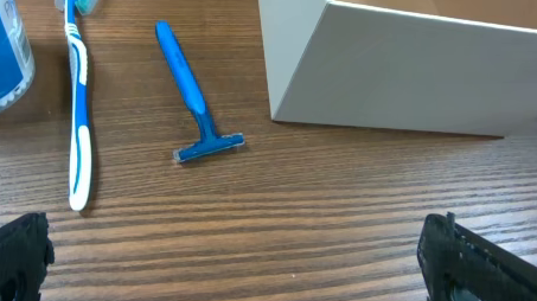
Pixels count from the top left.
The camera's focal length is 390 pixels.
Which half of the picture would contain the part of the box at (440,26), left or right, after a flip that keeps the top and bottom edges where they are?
Left.
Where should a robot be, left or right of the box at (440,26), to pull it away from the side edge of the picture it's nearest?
Left.
